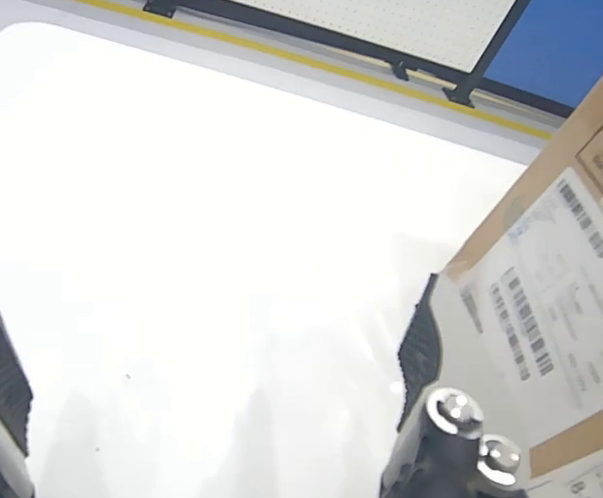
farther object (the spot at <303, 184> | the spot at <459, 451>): the spot at <303, 184>
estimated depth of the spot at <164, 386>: 187 millimeters
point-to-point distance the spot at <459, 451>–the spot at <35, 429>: 145 millimeters
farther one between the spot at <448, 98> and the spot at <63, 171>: the spot at <448, 98>
